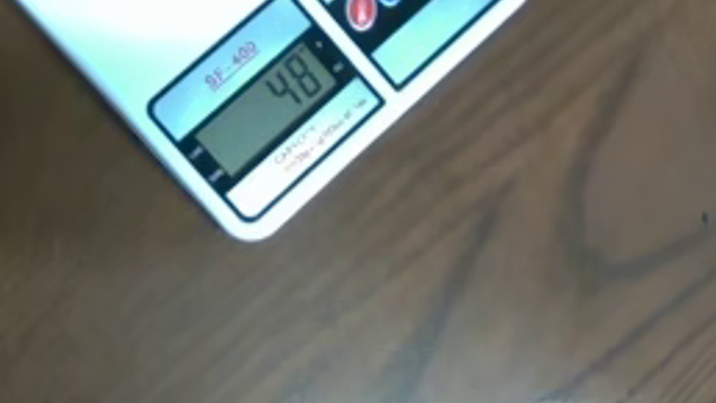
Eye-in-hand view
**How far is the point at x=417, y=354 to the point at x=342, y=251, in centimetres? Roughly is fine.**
approx. 5 centimetres

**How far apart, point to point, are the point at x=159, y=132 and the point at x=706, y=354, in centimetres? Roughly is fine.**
approx. 22 centimetres

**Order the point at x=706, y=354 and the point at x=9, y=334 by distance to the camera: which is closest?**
the point at x=9, y=334

